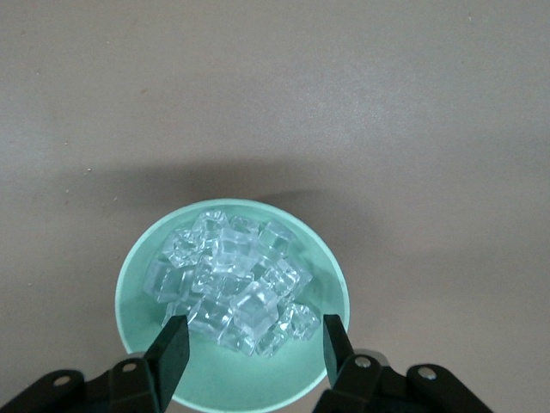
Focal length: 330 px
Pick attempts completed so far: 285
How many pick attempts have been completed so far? 285 pick attempts have been completed so far.
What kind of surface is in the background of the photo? It is a plain, smooth, greyish-beige surface with a slight sheen.
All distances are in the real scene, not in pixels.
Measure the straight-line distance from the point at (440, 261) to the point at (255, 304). 0.14 metres
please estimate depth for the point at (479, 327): 0.25 metres
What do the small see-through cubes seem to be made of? Ice or clear plastic
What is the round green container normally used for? It is a bowl, normally used for holding or serving food or other small items.
